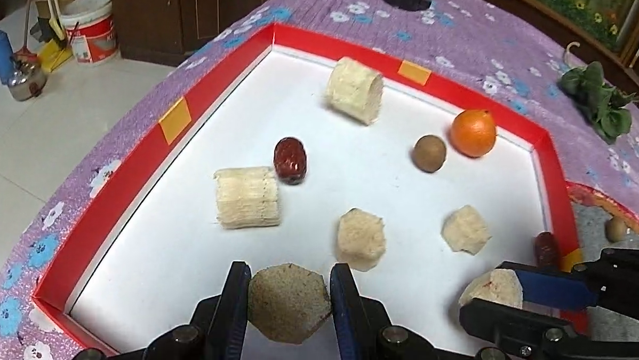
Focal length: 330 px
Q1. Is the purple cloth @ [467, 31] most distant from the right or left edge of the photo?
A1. Left

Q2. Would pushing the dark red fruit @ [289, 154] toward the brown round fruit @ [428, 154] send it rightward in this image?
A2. Yes

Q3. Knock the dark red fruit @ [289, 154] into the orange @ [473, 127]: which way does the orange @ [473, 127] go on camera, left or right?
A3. Right

